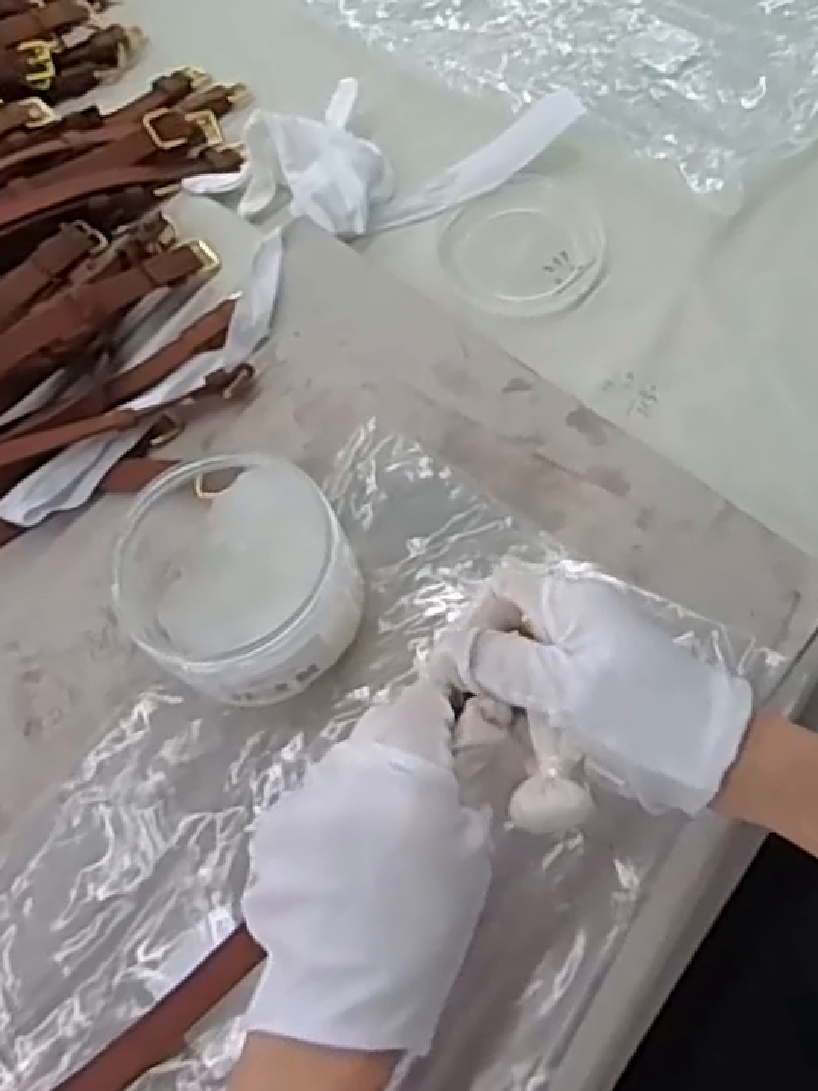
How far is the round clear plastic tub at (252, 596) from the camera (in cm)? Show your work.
Endpoints: (111, 579), (363, 581)
Real size ≈ 11.5 cm
Size in pixels = sqrt((363 - 111)^2 + (581 - 579)^2) = 252 px
Focal length ≈ 980 px
Depth = focal length * real size / size in pixels = 980 * 11.5 / 252 = 44.7 cm
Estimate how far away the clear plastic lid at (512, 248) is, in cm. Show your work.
Endpoints: (436, 248), (606, 248)
Real size ≈ 10.0 cm
Size in pixels = 606 - 436 = 170 px
Depth = focal length * real size / size in pixels = 980 * 10.0 / 170 = 57.6 cm
